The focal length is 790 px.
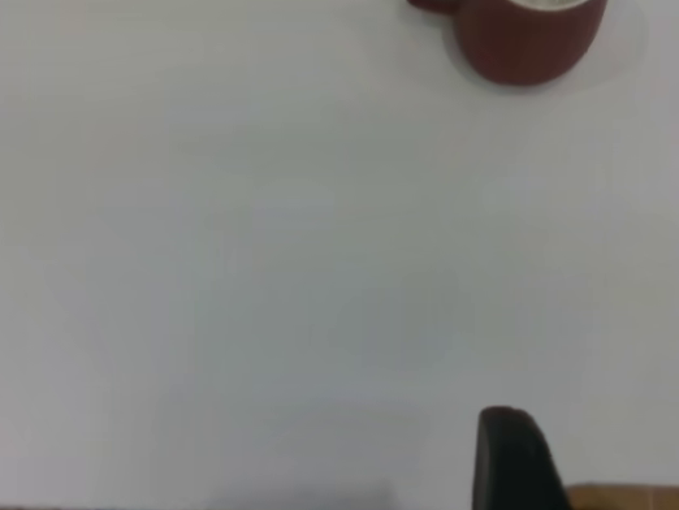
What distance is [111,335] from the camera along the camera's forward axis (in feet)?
1.629

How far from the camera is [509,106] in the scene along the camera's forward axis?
53.3cm

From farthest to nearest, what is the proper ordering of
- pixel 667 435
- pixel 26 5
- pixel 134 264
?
pixel 26 5, pixel 134 264, pixel 667 435

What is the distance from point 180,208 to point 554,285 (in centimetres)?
24.4

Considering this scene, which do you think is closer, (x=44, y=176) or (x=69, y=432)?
(x=69, y=432)

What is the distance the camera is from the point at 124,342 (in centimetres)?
49.5

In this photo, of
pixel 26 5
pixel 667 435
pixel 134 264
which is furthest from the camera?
pixel 26 5

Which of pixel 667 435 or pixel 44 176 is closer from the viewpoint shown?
pixel 667 435

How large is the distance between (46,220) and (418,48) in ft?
0.889

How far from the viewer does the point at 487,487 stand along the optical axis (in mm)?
101

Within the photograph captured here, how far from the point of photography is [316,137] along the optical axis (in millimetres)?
531

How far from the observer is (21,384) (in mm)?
490

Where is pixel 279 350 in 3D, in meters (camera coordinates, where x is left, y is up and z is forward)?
(0.037, -0.059, 0.491)

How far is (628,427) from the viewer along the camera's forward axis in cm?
47.2

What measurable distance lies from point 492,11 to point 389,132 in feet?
0.329

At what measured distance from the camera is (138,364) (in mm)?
491

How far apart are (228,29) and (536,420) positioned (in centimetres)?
33.0

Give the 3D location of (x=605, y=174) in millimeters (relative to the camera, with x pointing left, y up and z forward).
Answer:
(-171, 52, 517)

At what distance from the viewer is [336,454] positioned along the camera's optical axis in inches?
18.58

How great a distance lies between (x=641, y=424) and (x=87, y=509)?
0.330 m

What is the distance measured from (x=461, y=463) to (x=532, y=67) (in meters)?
0.442

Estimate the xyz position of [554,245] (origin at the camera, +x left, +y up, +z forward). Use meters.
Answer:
(-0.136, 0.006, 0.505)

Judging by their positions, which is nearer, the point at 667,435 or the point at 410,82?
the point at 667,435
